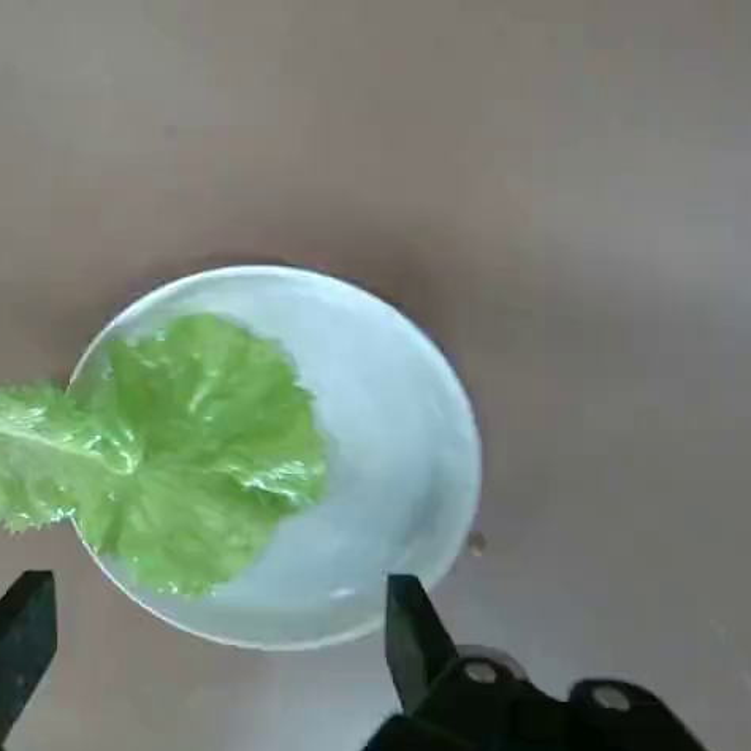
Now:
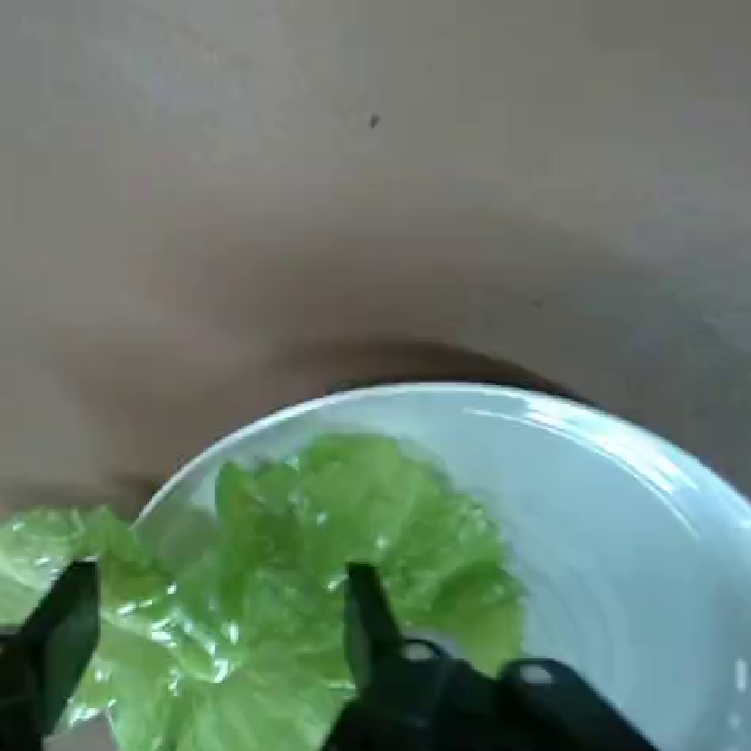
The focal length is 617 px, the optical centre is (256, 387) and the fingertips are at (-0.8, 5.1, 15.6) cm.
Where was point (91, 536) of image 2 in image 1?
[38, 398]
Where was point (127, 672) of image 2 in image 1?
[78, 484]
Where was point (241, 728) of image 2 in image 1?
[157, 513]
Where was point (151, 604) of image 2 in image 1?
[82, 430]
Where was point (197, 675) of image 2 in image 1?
[118, 470]
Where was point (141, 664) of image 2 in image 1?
[85, 477]
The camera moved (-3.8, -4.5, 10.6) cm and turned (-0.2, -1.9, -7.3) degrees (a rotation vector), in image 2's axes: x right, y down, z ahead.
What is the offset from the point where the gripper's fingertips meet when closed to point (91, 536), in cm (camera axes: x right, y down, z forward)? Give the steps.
In image 1: (38, 398)
Lens distortion: small
Without the rotation = (38, 398) rotated by (0.2, 1.9, 7.3) degrees = (61, 370)
Shift in y = 370 - 536 = -166 px
Pixels from centre = 370 - 387 = -17 px
Depth = (focal length * move down - pixels from centre * move ahead) / shift = (617 * (-4.5) - (-17) * 10.6) / (-166) = (-2776.5 - (-180.2)) / (-166) = -2596.3 / (-166) = 15.6 cm
Right of the camera = (x - centre x) * depth / focal length = (91 - 256) * 15.6 / 617 = -4.2 cm
Down from the camera = (y - centre y) * depth / focal length = (536 - 387) * 15.6 / 617 = 3.8 cm
From the fingertips = (right, down, depth) - fingertips = (-4.2, 3.8, 15.6) - (-0.8, 5.1, 15.6) = (-3.4, -1.3, 0.0) cm
Would the fingertips close on that exact spot? maybe
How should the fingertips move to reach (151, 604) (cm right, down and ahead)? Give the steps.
In image 1: (82, 430)
Lens distortion: small
Without the rotation = (82, 430) rotated by (0.2, 1.9, 7.3) degrees = (100, 407)
Shift in y = 407 - 604 = -197 px
Pixels from centre = 407 - 387 = 20 px
Depth = (focal length * move down - pixels from centre * move ahead) / shift = (617 * (-4.5) - 20 * 10.6) / (-197) = (-2776.5 - 212) / (-197) = -2988.5 / (-197) = 15.2 cm
Right of the camera = (x - centre x) * depth / focal length = (151 - 256) * 15.2 / 617 = -2.6 cm
Down from the camera = (y - centre y) * depth / focal length = (604 - 387) * 15.2 / 617 = 5.3 cm
From the fingertips = (right, down, depth) - fingertips = (-2.6, 5.3, 15.2) - (-0.8, 5.1, 15.6) = (-1.8, 0.2, -0.4) cm
Would the fingertips close on that exact spot? yes
